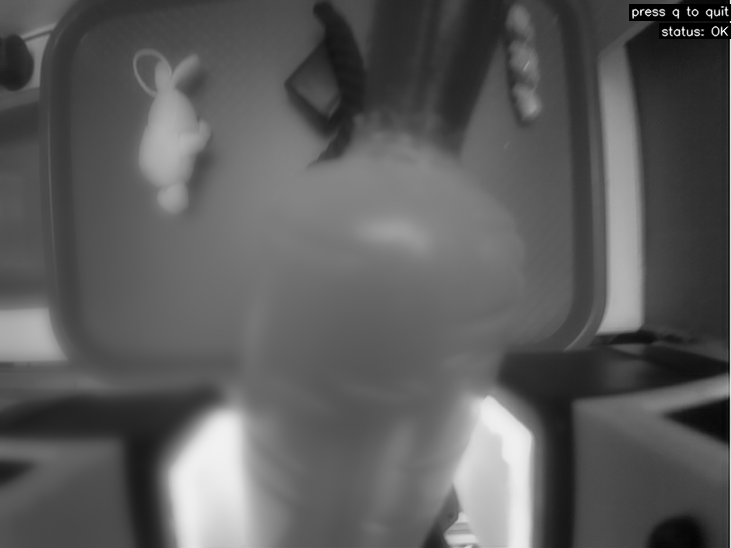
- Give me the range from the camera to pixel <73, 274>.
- Estimated at 0.276 meters.
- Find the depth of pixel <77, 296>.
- 0.279 meters from the camera.
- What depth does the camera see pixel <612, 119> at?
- I'd say 0.260 meters.
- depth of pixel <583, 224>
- About 0.259 meters.
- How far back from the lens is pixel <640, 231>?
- The camera is 0.266 meters from pixel <640, 231>.
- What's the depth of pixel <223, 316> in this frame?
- Roughly 0.279 meters.
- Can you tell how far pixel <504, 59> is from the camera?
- It's 0.256 meters away.
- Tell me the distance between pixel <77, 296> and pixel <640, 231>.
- approx 0.428 meters
